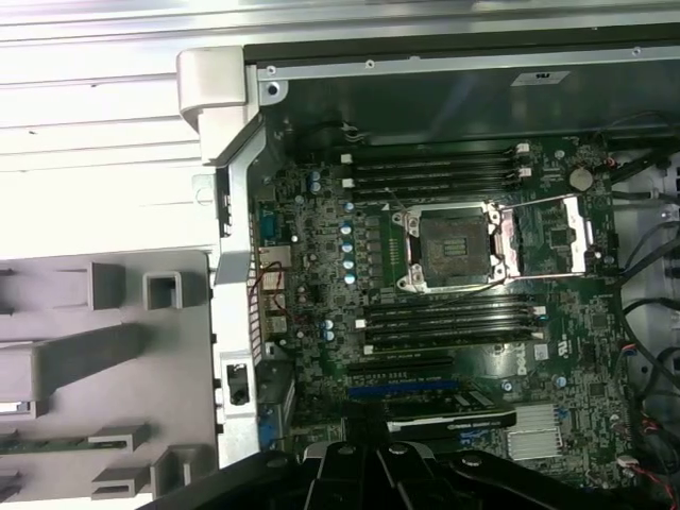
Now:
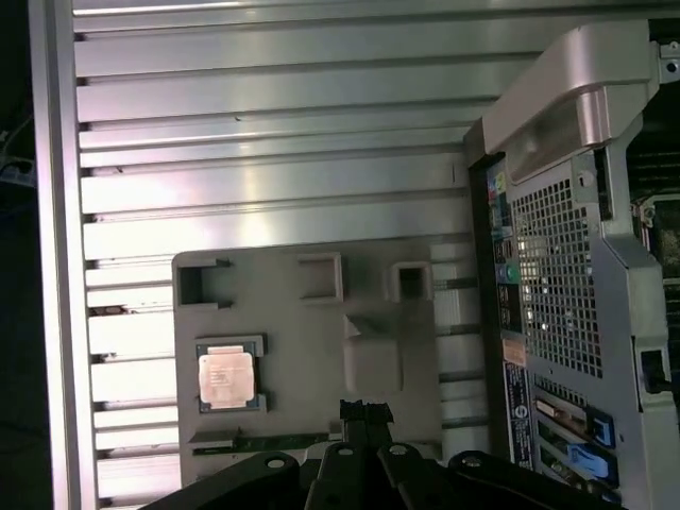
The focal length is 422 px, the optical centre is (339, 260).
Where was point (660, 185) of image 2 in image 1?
[428, 195]
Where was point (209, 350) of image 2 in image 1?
out of view
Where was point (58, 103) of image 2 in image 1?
out of view
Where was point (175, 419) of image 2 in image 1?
out of view
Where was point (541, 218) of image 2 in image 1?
hidden
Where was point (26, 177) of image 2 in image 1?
out of view
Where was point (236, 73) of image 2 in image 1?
[24, 88]
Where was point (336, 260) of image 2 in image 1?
[88, 271]
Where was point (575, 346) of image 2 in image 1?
hidden
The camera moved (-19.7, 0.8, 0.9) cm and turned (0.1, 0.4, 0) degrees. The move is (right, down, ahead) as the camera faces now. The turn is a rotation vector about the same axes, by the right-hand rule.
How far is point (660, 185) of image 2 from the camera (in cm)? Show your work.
Match in image 1: (428, 195)
Lens distortion: small
With the camera's turn undone = (428, 195) rotated by (-0.1, -0.4, 0) degrees = (425, 196)
Disparity in x = 425 - 660 = -235 px
Pixels from centre = 425 - 339 = 86 px
Depth = (focal length * move right - pixels from centre * move ahead) / disparity = (422 * (-19.7) - 86 * 0.9) / (-235) = (-8313.4 - 77.4) / (-235) = -8390.8 / (-235) = 35.7 cm
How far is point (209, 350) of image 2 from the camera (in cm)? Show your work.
Match in image 1: out of view, so can't triangulate
Depth by eye ≈ 33.5 cm
